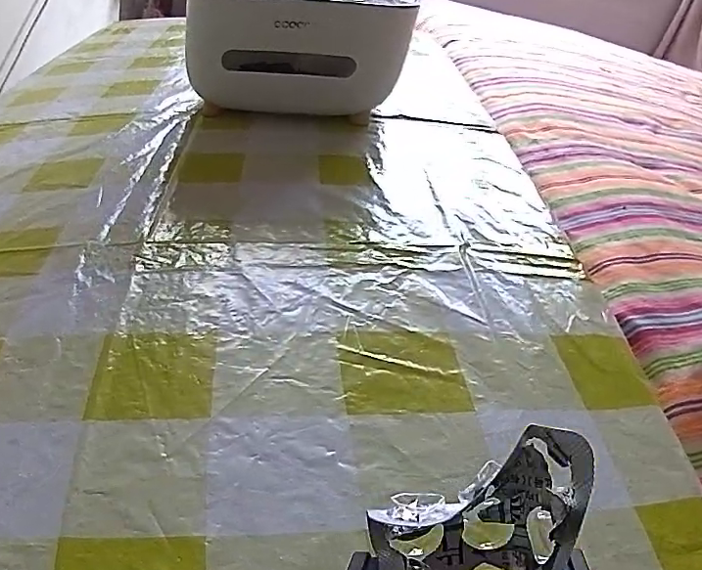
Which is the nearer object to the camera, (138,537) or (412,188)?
(138,537)

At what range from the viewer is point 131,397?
0.244 m

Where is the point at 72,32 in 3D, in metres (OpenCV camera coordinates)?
(-0.656, -0.614, 1.215)

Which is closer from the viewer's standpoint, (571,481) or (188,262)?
(571,481)

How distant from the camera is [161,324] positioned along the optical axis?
0.938 ft

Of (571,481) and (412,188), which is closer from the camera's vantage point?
(571,481)

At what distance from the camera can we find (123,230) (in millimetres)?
358

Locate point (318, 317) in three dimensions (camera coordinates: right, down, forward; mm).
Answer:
(-16, 16, 300)

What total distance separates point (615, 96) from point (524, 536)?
34.07 inches

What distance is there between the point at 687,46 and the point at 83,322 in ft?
9.701

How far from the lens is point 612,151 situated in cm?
58.8

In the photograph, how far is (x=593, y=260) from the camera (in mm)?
417

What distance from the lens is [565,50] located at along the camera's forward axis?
3.482ft

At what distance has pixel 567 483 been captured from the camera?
3.95 inches

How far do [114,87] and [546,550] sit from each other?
2.146 ft

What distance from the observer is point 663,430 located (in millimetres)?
253

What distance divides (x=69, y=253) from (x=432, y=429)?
9.33 inches
